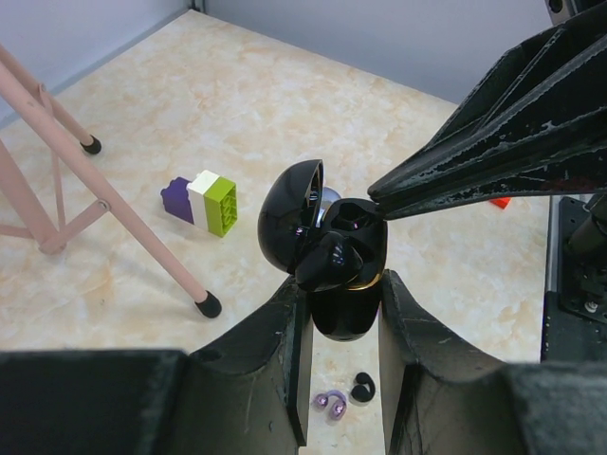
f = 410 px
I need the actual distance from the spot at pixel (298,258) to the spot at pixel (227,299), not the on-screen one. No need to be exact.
0.33 m
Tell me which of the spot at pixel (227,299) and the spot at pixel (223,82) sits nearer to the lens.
The spot at pixel (227,299)
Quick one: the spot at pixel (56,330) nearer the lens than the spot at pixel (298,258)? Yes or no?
No
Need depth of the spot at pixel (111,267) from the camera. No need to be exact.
0.45 m
